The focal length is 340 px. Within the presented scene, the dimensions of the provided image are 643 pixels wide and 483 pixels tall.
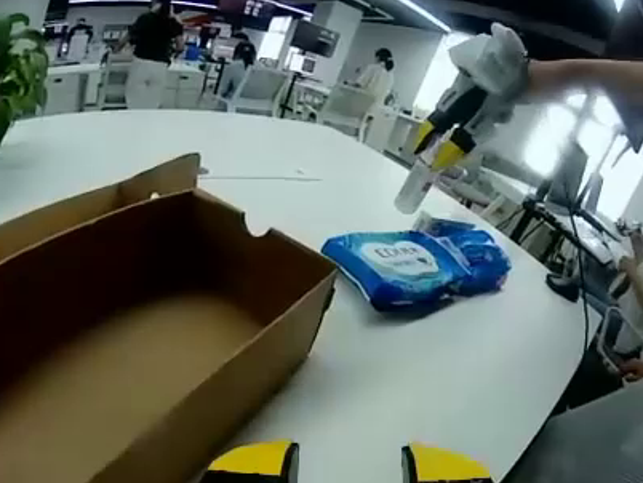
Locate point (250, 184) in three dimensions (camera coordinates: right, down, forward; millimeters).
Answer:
(-121, -97, 559)

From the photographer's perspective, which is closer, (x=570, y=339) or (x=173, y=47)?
(x=570, y=339)

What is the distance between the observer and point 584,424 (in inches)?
8.77

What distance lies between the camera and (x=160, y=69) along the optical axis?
2.228 m

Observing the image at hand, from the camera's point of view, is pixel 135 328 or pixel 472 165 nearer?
pixel 135 328

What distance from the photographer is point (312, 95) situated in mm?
3379

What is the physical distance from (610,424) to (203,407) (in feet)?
1.108

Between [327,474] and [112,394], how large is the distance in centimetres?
15.7

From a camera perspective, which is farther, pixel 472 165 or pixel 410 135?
pixel 410 135

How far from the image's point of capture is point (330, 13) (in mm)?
4823

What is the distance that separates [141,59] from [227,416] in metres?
2.834

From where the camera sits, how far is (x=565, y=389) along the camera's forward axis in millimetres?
315

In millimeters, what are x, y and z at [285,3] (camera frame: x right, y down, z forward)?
(-765, -4466, 5129)

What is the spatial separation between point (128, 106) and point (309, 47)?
1.940 meters

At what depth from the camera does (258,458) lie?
0.084 meters

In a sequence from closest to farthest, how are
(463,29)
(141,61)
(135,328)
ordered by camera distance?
(135,328), (141,61), (463,29)

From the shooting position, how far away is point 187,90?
8.578ft

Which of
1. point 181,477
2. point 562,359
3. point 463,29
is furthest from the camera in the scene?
point 463,29

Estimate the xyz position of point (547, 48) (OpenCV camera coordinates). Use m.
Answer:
(2.877, -2.740, 3.211)

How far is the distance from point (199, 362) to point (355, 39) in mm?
6368

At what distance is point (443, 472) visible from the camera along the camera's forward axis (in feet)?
0.234

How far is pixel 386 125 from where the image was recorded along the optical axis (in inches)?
153.40

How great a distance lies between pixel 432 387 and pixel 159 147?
64.6cm
